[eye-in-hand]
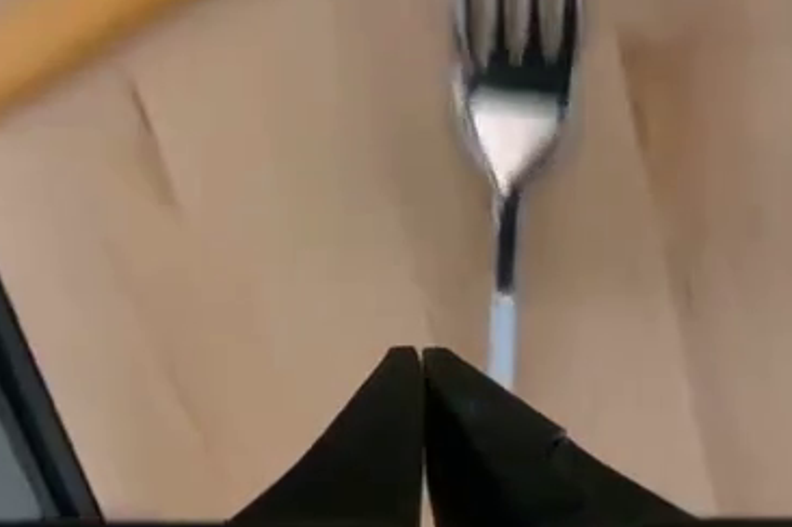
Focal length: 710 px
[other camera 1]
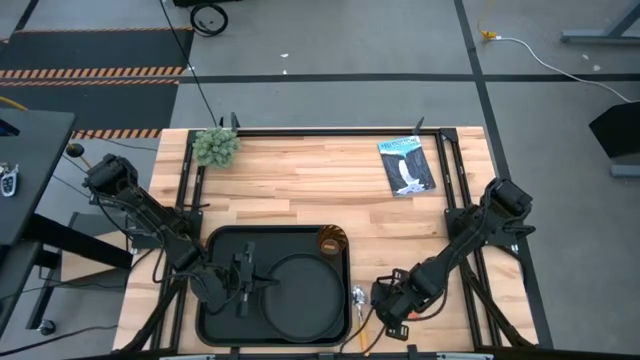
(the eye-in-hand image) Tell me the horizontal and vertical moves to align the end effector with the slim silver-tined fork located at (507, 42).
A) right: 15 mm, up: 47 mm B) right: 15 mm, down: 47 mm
A)
